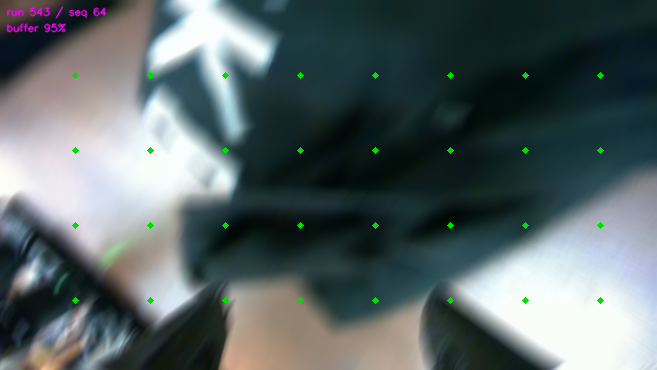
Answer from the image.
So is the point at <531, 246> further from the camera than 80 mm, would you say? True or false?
True
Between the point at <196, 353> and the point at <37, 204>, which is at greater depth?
point at <37, 204>
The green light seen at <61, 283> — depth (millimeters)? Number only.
473
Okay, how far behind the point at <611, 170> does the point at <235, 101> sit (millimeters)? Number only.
42
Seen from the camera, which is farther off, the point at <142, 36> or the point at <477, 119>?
point at <142, 36>
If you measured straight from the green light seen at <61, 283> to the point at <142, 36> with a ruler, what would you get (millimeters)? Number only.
406
